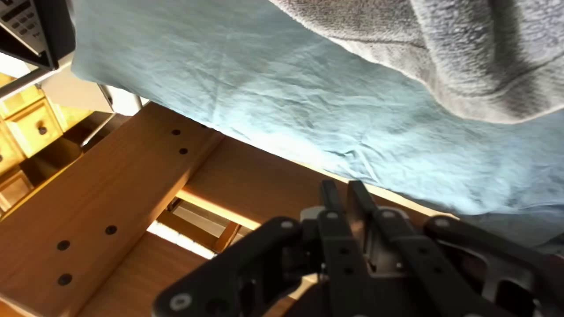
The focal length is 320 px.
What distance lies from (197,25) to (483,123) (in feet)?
0.91

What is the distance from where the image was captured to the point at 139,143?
1.492 feet

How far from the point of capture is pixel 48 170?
1258mm

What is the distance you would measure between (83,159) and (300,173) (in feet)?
0.98

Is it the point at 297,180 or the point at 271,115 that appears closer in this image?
the point at 271,115

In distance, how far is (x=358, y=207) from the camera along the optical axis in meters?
0.15

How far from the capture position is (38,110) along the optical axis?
43.79 inches

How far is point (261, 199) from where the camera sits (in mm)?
462

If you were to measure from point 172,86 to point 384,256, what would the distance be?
0.30 metres

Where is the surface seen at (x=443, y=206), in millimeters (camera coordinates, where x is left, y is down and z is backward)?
(-190, 55, -388)

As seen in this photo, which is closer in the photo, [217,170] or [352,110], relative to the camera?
[352,110]

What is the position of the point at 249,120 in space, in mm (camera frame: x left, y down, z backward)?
(39, -44, -353)

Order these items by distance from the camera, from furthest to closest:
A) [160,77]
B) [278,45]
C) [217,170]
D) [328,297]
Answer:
[217,170] > [160,77] > [278,45] > [328,297]

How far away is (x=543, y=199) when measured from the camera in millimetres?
341

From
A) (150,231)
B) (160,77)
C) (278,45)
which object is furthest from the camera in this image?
(150,231)

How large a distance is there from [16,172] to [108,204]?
1.05m

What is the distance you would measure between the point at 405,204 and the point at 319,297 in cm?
39.3

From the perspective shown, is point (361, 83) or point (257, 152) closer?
point (361, 83)

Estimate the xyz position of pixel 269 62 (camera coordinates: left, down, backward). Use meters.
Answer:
(0.014, -0.092, -0.302)

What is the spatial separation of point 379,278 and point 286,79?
0.24 meters

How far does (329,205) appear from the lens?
140 millimetres

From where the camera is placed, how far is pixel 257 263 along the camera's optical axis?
0.330 feet

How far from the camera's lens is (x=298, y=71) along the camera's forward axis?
0.30 m
